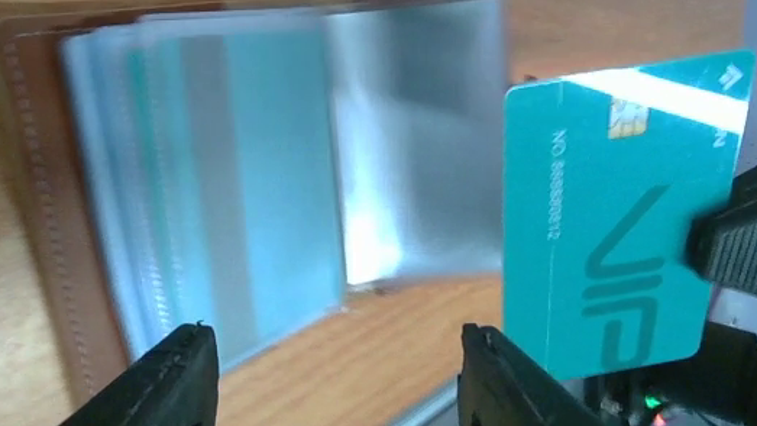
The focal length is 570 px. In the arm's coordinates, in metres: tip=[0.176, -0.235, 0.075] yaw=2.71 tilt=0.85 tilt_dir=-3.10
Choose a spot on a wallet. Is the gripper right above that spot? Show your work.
Wallet: at (359, 94)
Spot straight below the gripper: (164, 275)
Error right in the picture ≈ 0.065 m
Error up in the picture ≈ 0.044 m
Picture right, in the arm's axes = (cos(yaw), sin(yaw)) = (cos(2.71), sin(2.71)) = (-0.908, 0.418)
Picture up, in the arm's axes = (-sin(yaw), cos(yaw)) = (-0.418, -0.908)
Move = error right * picture right + error up * picture up = 0.065 * (-0.908, 0.418) + 0.044 * (-0.418, -0.908) = (-0.077, -0.013) m
Goal = tip + move = (0.176, -0.235) + (-0.077, -0.013) = (0.099, -0.248) m
Length of the move = sqrt((-0.077)^2 + (-0.013)^2) = 0.078 m
Lined up (within 0.02 m)? 0.078 >= 0.02, so no
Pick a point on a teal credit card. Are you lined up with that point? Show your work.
Teal credit card: at (623, 152)
Spot straight below the gripper: (164, 275)
Error right in the picture ≈ 0.066 m
Error up in the picture ≈ 0.031 m
Picture right, in the arm's axes = (cos(yaw), sin(yaw)) = (cos(2.71), sin(2.71)) = (-0.908, 0.418)
Picture up, in the arm's axes = (-sin(yaw), cos(yaw)) = (-0.418, -0.908)
Move = error right * picture right + error up * picture up = 0.066 * (-0.908, 0.418) + 0.031 * (-0.418, -0.908) = (-0.073, -0.001) m
Goal = tip + move = (0.176, -0.235) + (-0.073, -0.001) = (0.103, -0.236) m
Length of the move = sqrt((-0.073)^2 + (-0.001)^2) = 0.073 m
Lined up (within 0.02 m)? 0.073 >= 0.02, so no
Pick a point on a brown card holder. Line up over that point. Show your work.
Brown card holder: at (35, 94)
Spot straight below the gripper: (164, 275)
Error right in the picture ≈ -0.025 m
Error up in the picture ≈ 0.043 m
Picture right, in the arm's axes = (cos(yaw), sin(yaw)) = (cos(2.71), sin(2.71)) = (-0.908, 0.418)
Picture up, in the arm's axes = (-sin(yaw), cos(yaw)) = (-0.418, -0.908)
Move = error right * picture right + error up * picture up = -0.025 * (-0.908, 0.418) + 0.043 * (-0.418, -0.908) = (0.005, -0.049) m
Goal = tip + move = (0.176, -0.235) + (0.005, -0.049) = (0.181, -0.284) m
Length of the move = sqrt(0.005^2 + (-0.049)^2) = 0.049 m
Lined up to begin with (within 0.02 m)? 0.049 >= 0.02, so no
